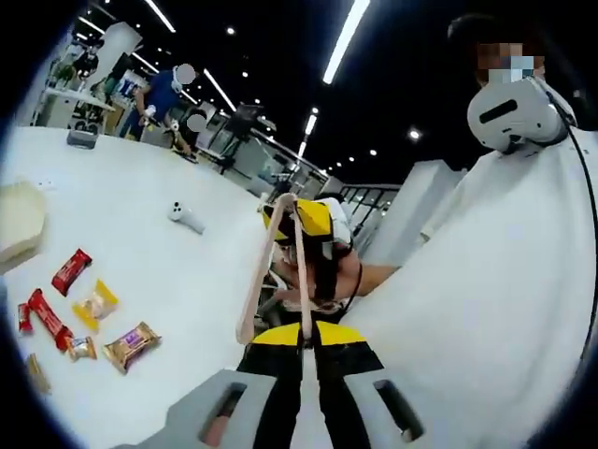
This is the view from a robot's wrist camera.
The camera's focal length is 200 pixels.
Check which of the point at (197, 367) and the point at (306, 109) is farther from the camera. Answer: The point at (306, 109) is deeper.
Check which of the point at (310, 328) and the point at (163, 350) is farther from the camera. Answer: The point at (163, 350) is deeper.
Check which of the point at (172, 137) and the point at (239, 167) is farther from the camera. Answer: The point at (239, 167) is deeper.
